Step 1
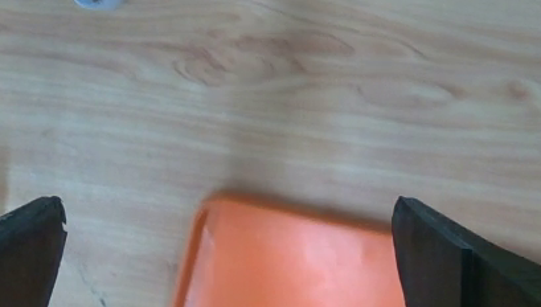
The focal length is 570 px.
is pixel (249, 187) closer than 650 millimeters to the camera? Yes
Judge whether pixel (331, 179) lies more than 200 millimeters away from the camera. Yes
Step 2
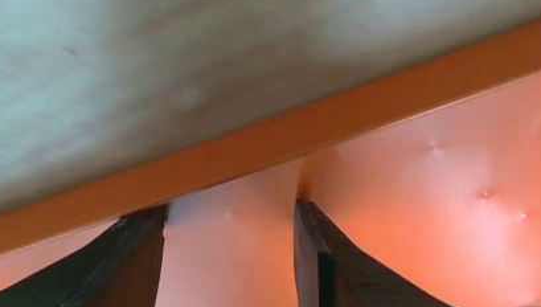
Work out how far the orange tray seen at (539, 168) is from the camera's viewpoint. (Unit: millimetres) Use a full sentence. The camera's distance to the orange tray seen at (539, 168) comes out to 148 millimeters.
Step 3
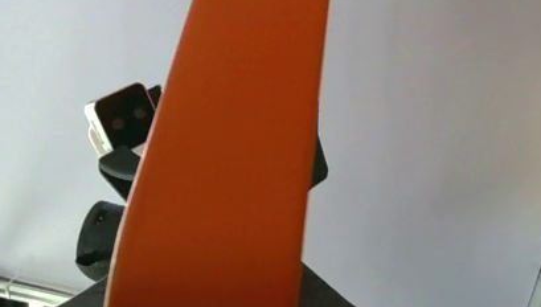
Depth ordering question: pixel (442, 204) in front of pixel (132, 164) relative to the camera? No
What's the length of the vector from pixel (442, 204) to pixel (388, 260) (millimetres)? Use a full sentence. Taking depth into account, pixel (442, 204) and pixel (388, 260) are 721 millimeters apart.
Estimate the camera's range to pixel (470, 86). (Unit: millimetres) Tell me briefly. Pixel (470, 86) has a depth from the camera of 702 millimeters.
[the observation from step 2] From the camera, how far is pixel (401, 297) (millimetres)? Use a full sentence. As far as I can tell, pixel (401, 297) is 84 millimeters from the camera.
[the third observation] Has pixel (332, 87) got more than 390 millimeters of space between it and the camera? Yes
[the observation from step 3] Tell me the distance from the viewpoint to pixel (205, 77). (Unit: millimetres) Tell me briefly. Looking through the camera, pixel (205, 77) is about 95 millimeters away.
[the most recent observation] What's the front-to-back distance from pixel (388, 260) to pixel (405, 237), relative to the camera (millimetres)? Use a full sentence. The depth offset of pixel (405, 237) relative to pixel (388, 260) is 724 millimeters.
